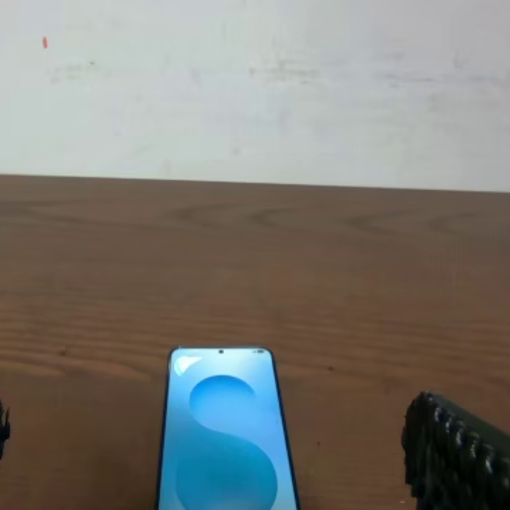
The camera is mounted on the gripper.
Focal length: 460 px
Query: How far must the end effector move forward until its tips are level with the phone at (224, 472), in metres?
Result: The phone at (224, 472) is 0.108 m ahead.
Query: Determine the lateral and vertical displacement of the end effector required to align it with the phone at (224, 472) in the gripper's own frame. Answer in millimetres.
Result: To line the gripper up with the phone at (224, 472) in its own frame, it should move 12 mm to the right and 152 mm down.
